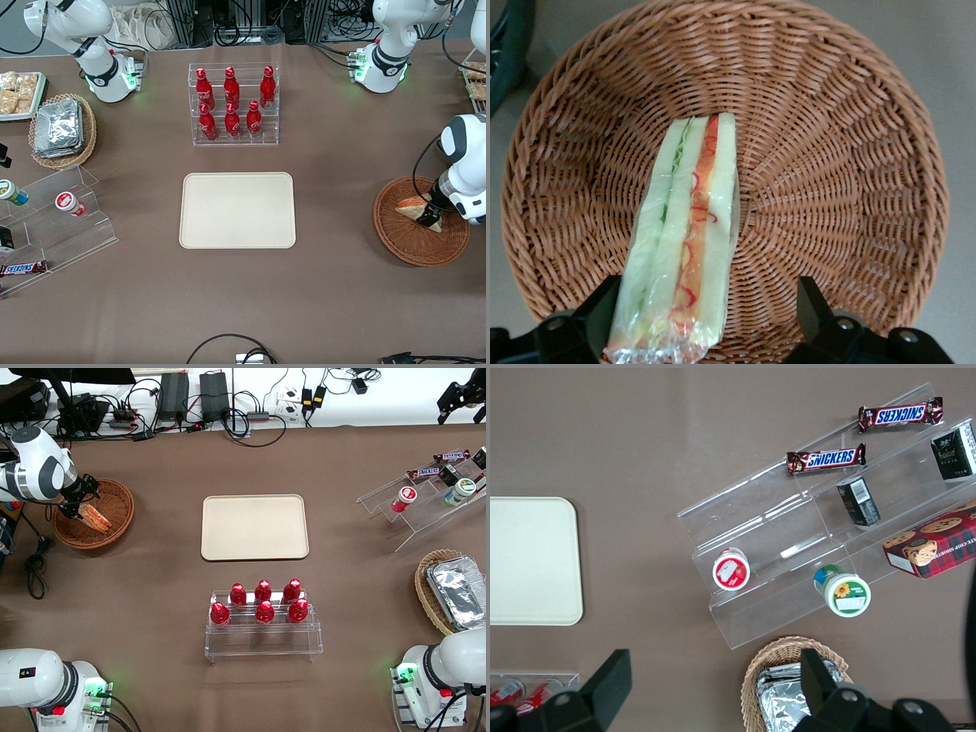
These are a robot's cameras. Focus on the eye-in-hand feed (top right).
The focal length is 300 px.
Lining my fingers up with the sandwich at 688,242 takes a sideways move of 0.4 inches to the left.
